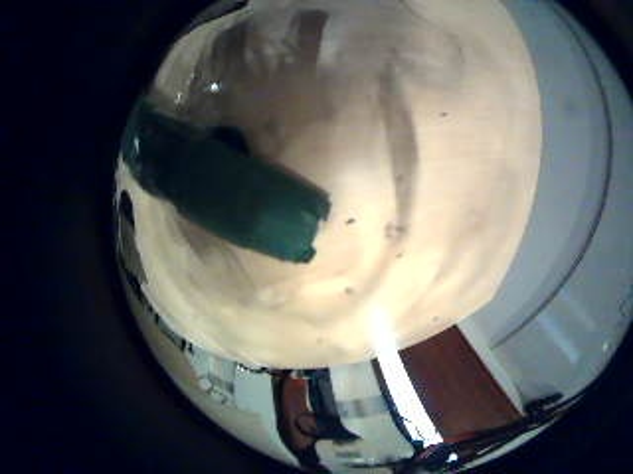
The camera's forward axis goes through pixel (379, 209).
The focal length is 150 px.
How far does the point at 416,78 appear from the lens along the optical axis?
0.190 feet

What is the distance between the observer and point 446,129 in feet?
0.241

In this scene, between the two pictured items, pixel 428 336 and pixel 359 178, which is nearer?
pixel 359 178

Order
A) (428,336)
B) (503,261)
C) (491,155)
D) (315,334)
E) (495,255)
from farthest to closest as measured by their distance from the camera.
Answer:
(428,336)
(503,261)
(495,255)
(315,334)
(491,155)

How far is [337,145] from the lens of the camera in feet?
0.204

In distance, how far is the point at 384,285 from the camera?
0.107 m

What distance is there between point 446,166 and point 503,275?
0.273 meters

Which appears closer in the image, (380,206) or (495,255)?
(380,206)

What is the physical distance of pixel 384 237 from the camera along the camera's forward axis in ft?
0.293

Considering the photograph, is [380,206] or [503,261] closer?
[380,206]

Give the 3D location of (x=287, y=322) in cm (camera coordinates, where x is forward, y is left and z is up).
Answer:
(9.8, 8.4, -10.4)

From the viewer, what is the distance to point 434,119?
0.069m

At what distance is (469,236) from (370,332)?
0.491 ft

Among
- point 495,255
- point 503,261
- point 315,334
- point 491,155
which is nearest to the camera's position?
point 491,155

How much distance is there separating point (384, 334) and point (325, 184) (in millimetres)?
191

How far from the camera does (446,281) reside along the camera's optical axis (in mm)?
134

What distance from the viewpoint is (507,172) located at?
0.103 m

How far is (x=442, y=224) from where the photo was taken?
3.91 inches

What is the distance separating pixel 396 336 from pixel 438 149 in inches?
9.01

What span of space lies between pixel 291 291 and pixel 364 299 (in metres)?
0.057

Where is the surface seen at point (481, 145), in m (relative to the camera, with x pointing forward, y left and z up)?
(0.084, -0.070, 0.044)

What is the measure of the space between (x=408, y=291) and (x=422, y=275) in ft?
0.067

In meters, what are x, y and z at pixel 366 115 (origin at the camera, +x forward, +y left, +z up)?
(0.060, 0.006, 0.042)
